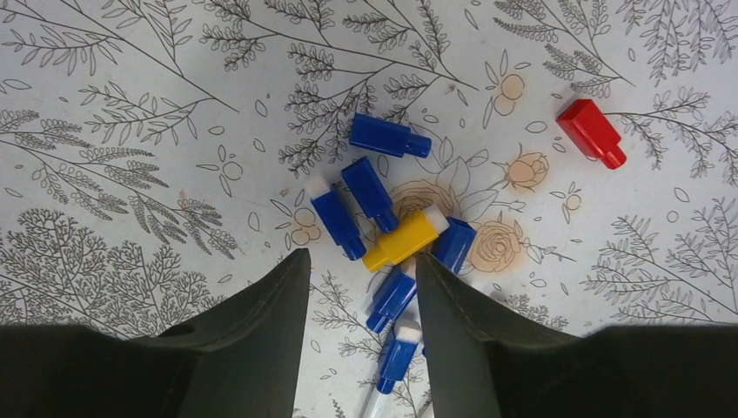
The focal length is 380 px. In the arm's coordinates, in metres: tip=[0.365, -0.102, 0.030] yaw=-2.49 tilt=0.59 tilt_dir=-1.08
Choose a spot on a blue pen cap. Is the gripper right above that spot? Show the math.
Blue pen cap: at (359, 176)
Where the gripper would land: (362, 245)
Error right in the image ≈ -0.001 m
Error up in the image ≈ 0.031 m
Image right, in the arm's axes = (cos(yaw), sin(yaw)) = (cos(-2.49), sin(-2.49)) = (-0.795, -0.606)
Image up, in the arm's axes = (-sin(yaw), cos(yaw)) = (0.606, -0.795)
Move = error right * image right + error up * image up = -0.001 * (-0.795, -0.606) + 0.031 * (0.606, -0.795) = (0.020, -0.024) m
Goal = tip + move = (0.365, -0.102) + (0.020, -0.024) = (0.385, -0.126) m
Distance to move = sqrt(0.020^2 + (-0.024)^2) = 0.031 m
Lined up (within 0.02 m)? 0.031 >= 0.02, so no
